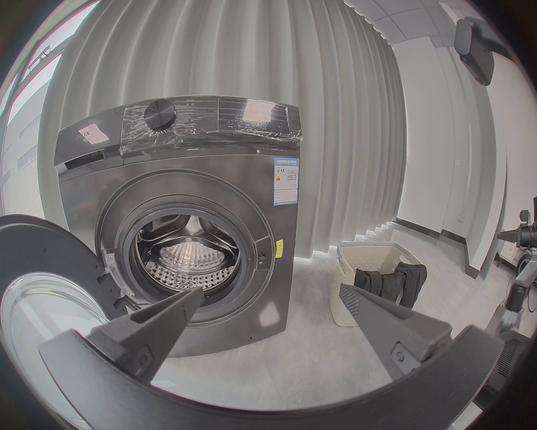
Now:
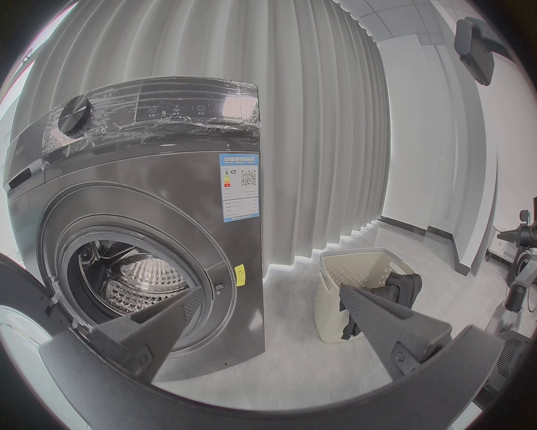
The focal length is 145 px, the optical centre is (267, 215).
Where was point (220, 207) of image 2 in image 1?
[272, 194]
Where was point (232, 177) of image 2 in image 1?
[282, 173]
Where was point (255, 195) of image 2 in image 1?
[295, 187]
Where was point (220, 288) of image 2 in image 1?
[262, 259]
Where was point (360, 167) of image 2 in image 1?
[377, 169]
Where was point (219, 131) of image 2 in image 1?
[275, 141]
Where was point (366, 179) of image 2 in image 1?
[382, 180]
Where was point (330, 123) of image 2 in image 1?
[348, 128]
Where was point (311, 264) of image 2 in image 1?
[328, 258]
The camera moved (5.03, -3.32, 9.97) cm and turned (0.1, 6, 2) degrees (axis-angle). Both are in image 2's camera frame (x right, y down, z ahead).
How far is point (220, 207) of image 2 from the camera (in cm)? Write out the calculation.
Match in image 1: (272, 194)
Lens distortion: small
Corrected for the turn = (272, 194) rotated by (-0.1, -6, -2) degrees = (256, 194)
Parallax in x = 256 - 220 = 36 px
Pixels from centre = 256 - 267 = -11 px
Depth = (focal length × move right - pixels from centre × move ahead) / parallax = (145 × 5.03 - (-11) × 9.97) / 36 = (729.35 - (-109.67)) / 36 = 839.02 / 36 = 23.3 cm
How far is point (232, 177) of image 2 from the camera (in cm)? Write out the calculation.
Match in image 1: (282, 173)
Lens distortion: small
Corrected for the turn = (282, 173) rotated by (-0.1, -6, -2) degrees = (265, 173)
Parallax in x = 265 - 232 = 33 px
Pixels from centre = 265 - 267 = -2 px
Depth = (focal length × move right - pixels from centre × move ahead) / parallax = (145 × 5.03 - (-2) × 9.97) / 33 = (729.35 - (-19.94)) / 33 = 749.29 / 33 = 22.7 cm
